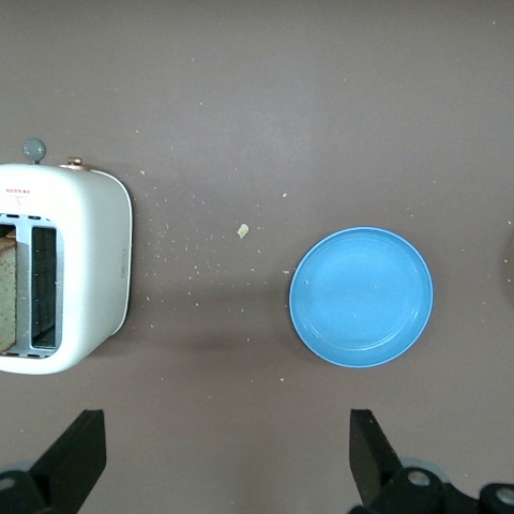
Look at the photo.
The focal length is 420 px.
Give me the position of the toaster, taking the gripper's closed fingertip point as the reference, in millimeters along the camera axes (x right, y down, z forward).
-175, -113, 250
